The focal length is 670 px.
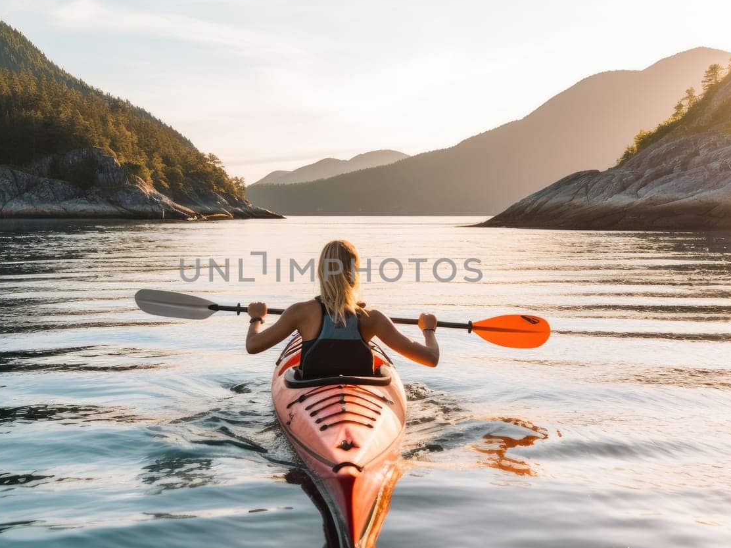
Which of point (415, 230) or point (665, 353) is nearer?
point (665, 353)

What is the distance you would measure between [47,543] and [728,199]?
53.9m

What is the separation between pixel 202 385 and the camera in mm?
8623

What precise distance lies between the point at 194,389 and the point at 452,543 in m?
4.90

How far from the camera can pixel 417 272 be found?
25.4m

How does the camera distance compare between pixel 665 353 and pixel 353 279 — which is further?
pixel 665 353

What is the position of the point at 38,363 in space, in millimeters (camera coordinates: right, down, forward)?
(-4649, 1267, 9357)

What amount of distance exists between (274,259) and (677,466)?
82.5ft

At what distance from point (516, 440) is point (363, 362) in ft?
5.82

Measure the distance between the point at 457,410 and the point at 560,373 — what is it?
250 cm

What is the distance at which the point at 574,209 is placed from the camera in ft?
200

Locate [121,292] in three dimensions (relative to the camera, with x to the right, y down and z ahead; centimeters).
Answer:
(-628, 48, 1706)

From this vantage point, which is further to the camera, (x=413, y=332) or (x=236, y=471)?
(x=413, y=332)

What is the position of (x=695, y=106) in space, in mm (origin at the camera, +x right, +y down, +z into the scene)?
(36649, -18736, 77143)

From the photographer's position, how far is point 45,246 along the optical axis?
109 feet

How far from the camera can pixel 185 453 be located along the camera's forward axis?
6.01 m

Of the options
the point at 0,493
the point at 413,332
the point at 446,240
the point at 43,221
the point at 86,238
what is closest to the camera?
the point at 0,493

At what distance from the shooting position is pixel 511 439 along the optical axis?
6.66m

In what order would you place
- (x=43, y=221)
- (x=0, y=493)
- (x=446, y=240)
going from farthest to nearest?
1. (x=43, y=221)
2. (x=446, y=240)
3. (x=0, y=493)

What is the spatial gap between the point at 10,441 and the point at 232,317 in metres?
8.92

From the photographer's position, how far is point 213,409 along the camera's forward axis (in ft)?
24.6

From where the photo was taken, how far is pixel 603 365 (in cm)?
998

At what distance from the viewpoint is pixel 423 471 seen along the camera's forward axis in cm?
564
